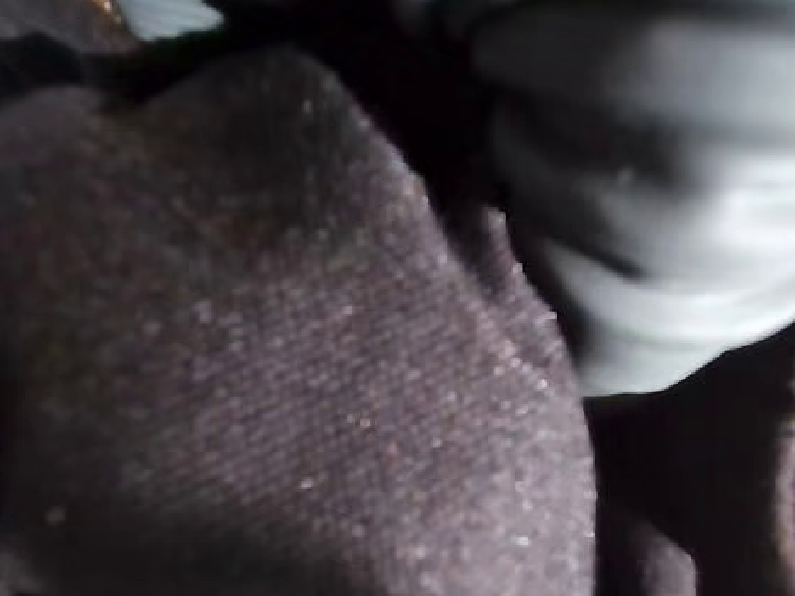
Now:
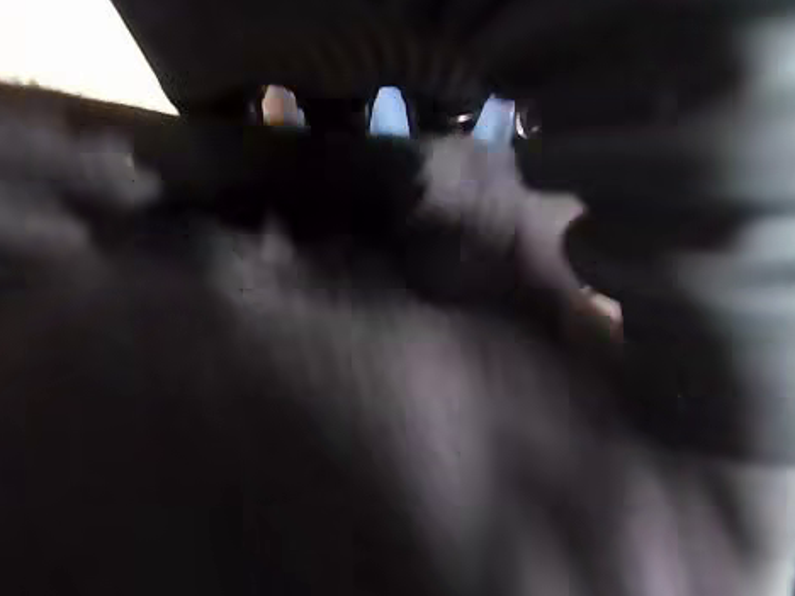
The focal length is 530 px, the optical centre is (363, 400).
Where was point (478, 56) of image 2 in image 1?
on the gripper
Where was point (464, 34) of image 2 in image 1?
on the gripper
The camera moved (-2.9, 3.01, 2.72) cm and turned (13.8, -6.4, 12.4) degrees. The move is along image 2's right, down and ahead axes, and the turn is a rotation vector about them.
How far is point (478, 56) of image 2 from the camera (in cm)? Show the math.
In image 1: it moves with the camera, so can't triangulate
Depth ≈ 7.4 cm
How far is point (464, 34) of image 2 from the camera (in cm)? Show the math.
In image 1: it moves with the camera, so can't triangulate
Depth ≈ 7.2 cm
